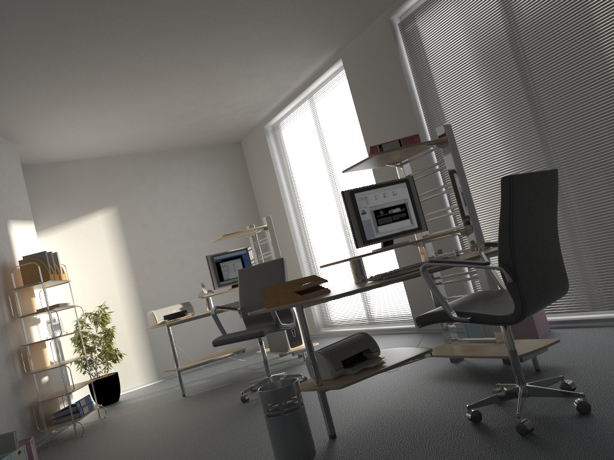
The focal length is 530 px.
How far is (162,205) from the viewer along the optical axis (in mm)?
7198

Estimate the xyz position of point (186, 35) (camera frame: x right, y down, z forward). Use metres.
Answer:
(-0.99, -1.59, 4.36)

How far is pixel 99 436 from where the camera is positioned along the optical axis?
171 inches

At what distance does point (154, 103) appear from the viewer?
5601mm

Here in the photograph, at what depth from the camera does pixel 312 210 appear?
677 centimetres

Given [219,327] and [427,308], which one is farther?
[427,308]

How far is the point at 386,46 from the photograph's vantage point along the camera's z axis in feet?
16.2

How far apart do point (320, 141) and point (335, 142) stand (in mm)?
350

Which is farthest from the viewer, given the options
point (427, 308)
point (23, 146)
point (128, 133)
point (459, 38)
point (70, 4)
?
point (128, 133)

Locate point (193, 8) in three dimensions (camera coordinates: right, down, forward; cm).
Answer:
(-85, -166, 397)

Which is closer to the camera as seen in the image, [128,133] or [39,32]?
[39,32]

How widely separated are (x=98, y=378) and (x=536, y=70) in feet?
17.7

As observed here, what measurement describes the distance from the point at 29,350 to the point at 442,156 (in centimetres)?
400

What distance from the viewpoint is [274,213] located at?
7.44 m

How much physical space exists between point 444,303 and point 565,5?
2.43m

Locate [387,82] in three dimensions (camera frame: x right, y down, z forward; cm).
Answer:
(76, -139, 501)

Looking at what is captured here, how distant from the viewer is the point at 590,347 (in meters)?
3.20

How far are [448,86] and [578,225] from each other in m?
1.57

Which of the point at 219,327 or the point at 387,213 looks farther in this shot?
the point at 219,327

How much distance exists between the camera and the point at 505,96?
404cm

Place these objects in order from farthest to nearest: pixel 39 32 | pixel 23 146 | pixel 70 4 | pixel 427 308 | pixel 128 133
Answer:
1. pixel 128 133
2. pixel 23 146
3. pixel 427 308
4. pixel 39 32
5. pixel 70 4

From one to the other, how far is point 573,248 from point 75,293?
5.46 meters

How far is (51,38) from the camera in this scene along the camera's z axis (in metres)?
3.88
